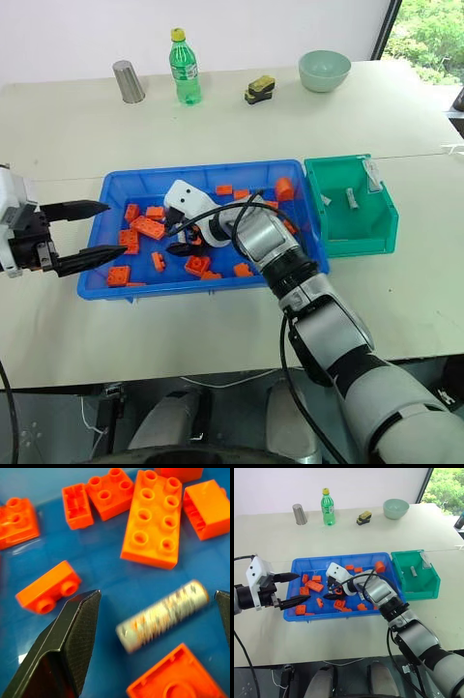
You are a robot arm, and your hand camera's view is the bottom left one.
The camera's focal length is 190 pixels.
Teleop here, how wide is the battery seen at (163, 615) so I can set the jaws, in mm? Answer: 14mm
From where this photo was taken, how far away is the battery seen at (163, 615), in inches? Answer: 3.7in
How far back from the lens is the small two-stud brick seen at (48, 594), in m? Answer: 0.103m
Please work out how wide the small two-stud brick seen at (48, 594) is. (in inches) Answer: 0.7in
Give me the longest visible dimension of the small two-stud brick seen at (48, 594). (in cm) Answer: 3.2cm
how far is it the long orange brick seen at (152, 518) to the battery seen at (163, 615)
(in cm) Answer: 5.8cm
